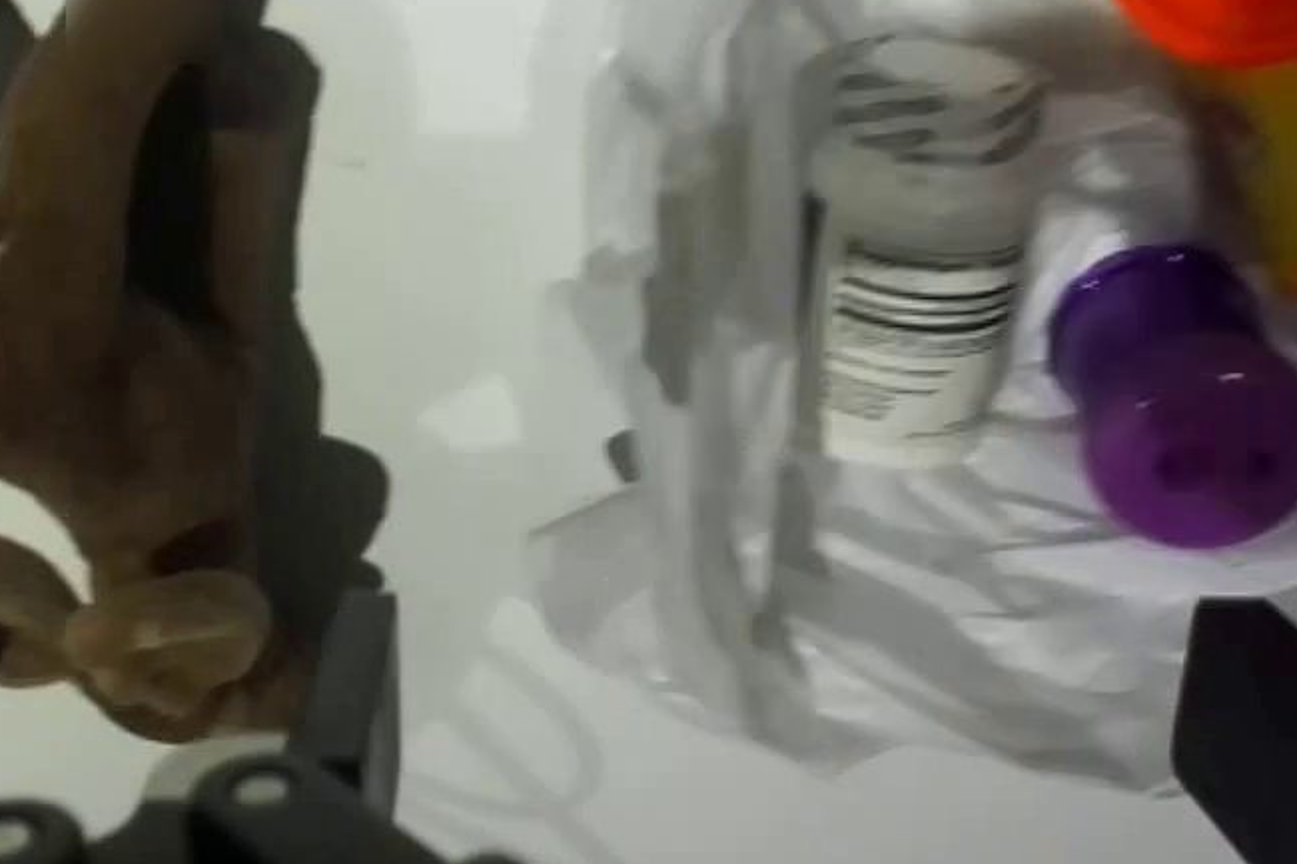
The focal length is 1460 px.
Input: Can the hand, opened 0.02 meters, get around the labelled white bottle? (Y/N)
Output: N
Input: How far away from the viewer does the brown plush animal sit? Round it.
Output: approx. 0.29 meters
